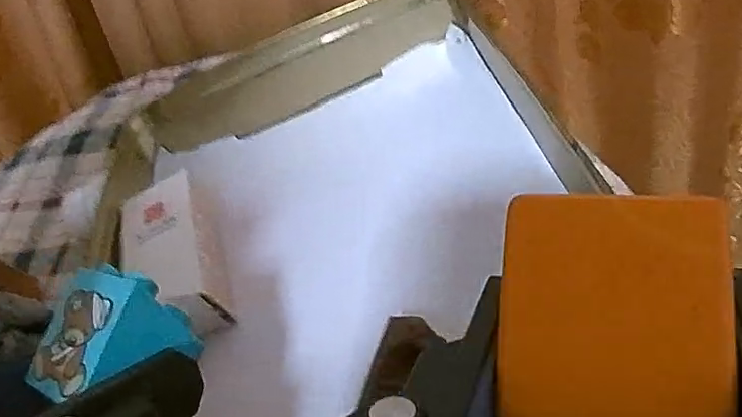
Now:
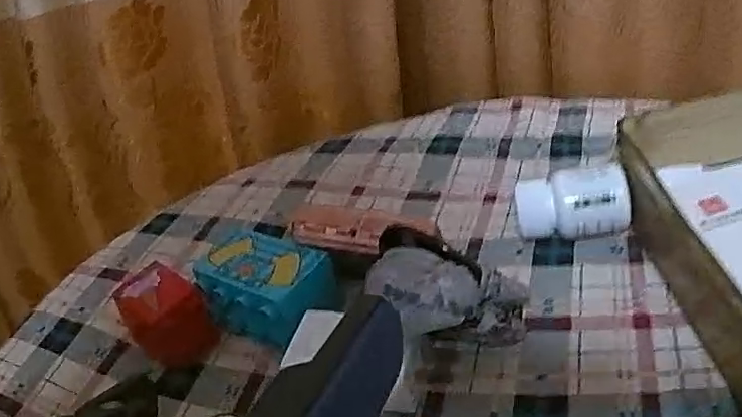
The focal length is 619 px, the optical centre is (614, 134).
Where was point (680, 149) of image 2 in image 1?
[204, 126]
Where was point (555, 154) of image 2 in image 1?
hidden
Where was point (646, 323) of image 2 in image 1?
hidden
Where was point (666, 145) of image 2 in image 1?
[188, 126]
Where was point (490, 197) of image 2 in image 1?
hidden
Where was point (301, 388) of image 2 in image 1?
on the gripper
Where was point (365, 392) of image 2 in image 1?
on the gripper
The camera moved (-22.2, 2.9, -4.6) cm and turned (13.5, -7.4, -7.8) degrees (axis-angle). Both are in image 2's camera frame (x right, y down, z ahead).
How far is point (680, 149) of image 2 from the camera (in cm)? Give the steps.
Same point in image 1: (204, 126)
Lens distortion: too large to triangulate
Depth by eye: about 34.9 cm
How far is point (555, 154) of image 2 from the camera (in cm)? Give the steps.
Same point in image 1: hidden, so can't triangulate
Depth by eye: about 39.4 cm
